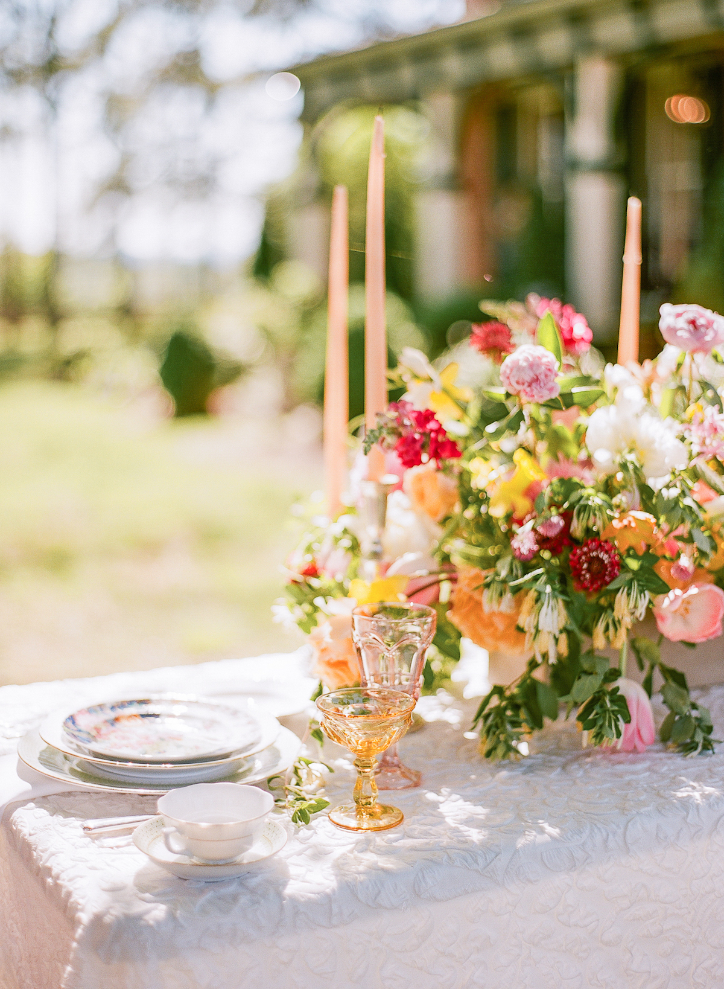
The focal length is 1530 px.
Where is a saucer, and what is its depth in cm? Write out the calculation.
Location: (198, 868)
Opposite edges: (133, 843), (276, 852)
Size in pixels = sqrt((276 - 133)^2 + (852 - 843)^2) = 143 px
Actual size ≈ 12.2 cm
Depth = focal length * actual size / size in pixels = 1530 * 12.2 / 143 = 130.5 cm
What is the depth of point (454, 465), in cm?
170.6
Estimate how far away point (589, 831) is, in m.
1.424
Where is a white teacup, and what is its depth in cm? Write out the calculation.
Location: (213, 820)
Opposite edges: (163, 829), (269, 812)
Size in pixels = sqrt((269 - 163)^2 + (829 - 812)^2) = 107 px
Actual size ≈ 9.2 cm
Depth = focal length * actual size / size in pixels = 1530 * 9.2 / 107 = 131.6 cm
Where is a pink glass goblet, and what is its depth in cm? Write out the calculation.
Location: (393, 666)
Opposite edges: (391, 601), (395, 789)
Size in pixels = sqrt((395 - 391)^2 + (789 - 601)^2) = 188 px
Actual size ≈ 18.2 cm
Depth = focal length * actual size / size in pixels = 1530 * 18.2 / 188 = 148.1 cm
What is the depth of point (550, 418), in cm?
165.2
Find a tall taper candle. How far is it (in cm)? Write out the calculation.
Location: (373, 297)
Opposite edges: (373, 477), (379, 116)
Size in pixels = sqrt((379 - 373)^2 + (477 - 116)^2) = 361 px
Actual size ≈ 39.3 cm
Depth = focal length * actual size / size in pixels = 1530 * 39.3 / 361 = 166.6 cm
